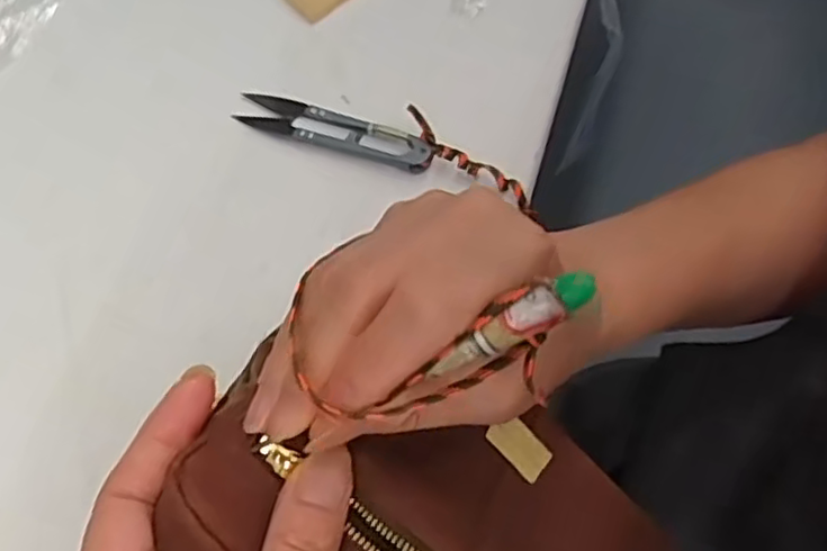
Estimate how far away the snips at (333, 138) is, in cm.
37.7
